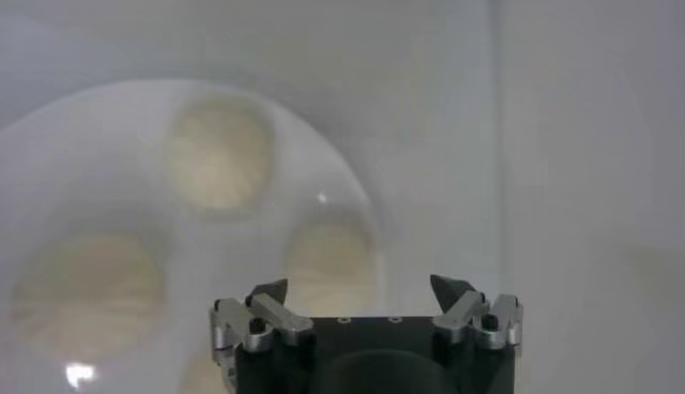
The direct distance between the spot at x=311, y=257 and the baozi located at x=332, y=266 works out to 2.2 cm.
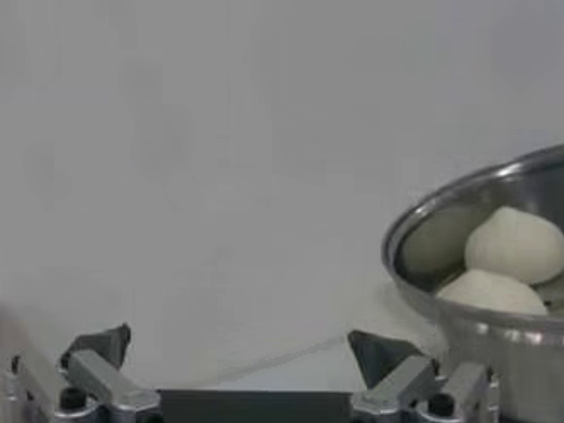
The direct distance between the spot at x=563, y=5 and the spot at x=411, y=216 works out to 36.2 cm.
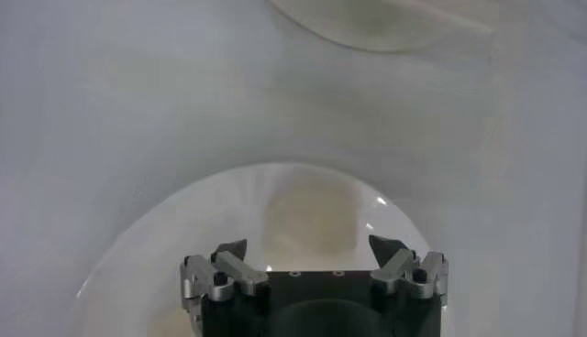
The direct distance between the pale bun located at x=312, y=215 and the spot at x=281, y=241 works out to 3.4 cm.
